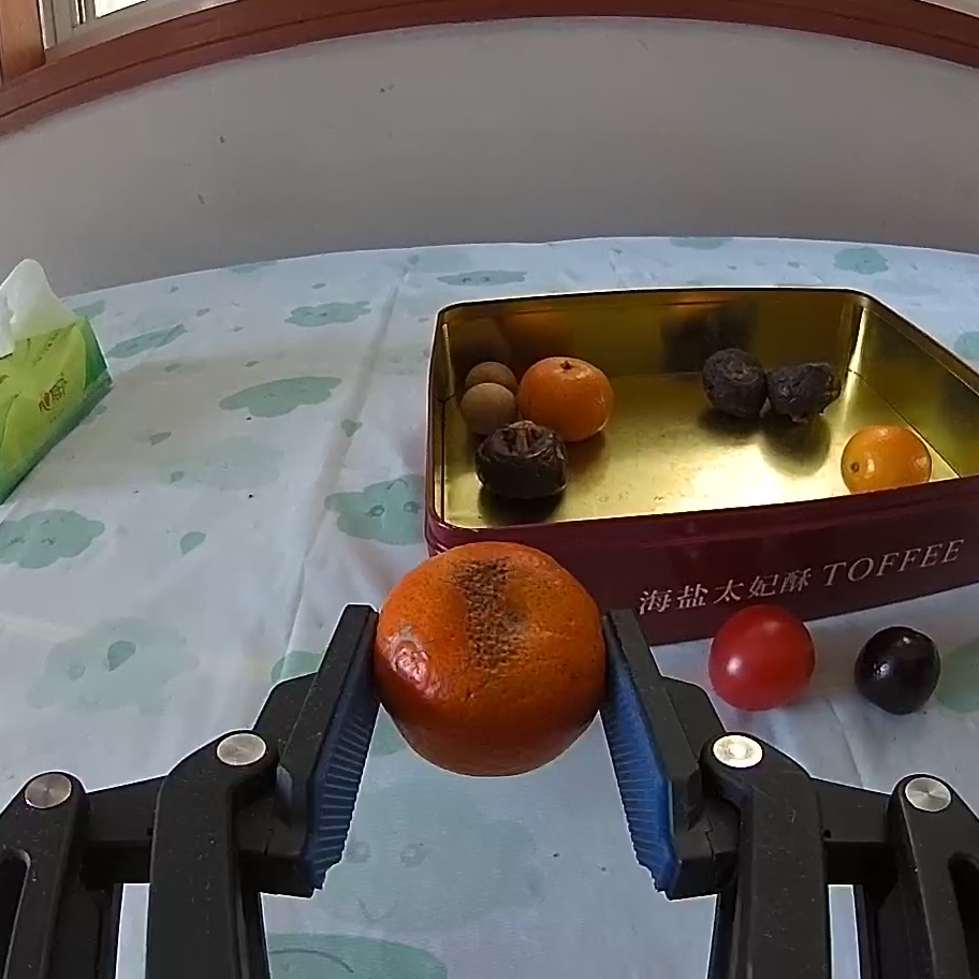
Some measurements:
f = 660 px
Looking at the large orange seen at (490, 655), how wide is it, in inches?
1.5 in.
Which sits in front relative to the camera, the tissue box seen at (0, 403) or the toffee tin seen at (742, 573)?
The toffee tin.
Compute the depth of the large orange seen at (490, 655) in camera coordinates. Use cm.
10.0 cm.
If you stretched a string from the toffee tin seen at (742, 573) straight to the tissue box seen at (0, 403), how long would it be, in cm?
36.4 cm.
